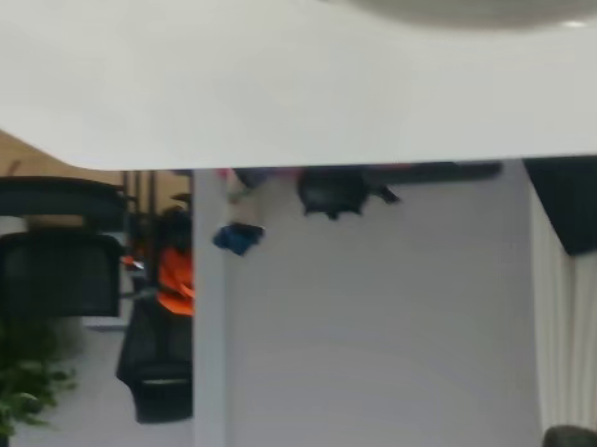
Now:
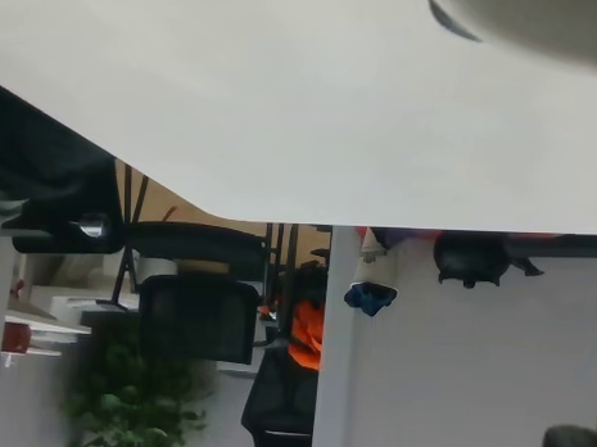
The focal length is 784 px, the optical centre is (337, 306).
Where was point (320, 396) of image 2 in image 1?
[198, 340]
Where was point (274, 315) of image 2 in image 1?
[140, 264]
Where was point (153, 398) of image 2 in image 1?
[16, 363]
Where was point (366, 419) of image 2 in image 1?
[246, 357]
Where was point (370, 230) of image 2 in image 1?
[232, 171]
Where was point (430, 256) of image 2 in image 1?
[293, 192]
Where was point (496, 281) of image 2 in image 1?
[359, 212]
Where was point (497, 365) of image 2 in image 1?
[366, 292]
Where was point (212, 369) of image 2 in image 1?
[77, 326]
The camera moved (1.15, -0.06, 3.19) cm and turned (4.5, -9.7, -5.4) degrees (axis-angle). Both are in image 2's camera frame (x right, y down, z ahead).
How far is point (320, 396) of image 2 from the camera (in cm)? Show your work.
In image 1: (198, 340)
Lens distortion: small
Corrected for the turn = (198, 340) rotated by (-4.5, 9.7, 5.4) degrees = (326, 394)
Disparity in x = 326 - 320 = 6 px, too small to triangulate
Estimated depth: about 149.4 cm
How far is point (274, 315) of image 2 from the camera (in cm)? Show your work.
In image 1: (140, 264)
Lens distortion: small
Corrected for the turn = (140, 264) rotated by (-4.5, 9.7, 5.4) degrees = (278, 314)
Disparity in x = 278 - 274 = 4 px, too small to triangulate
Estimated depth: about 290.6 cm
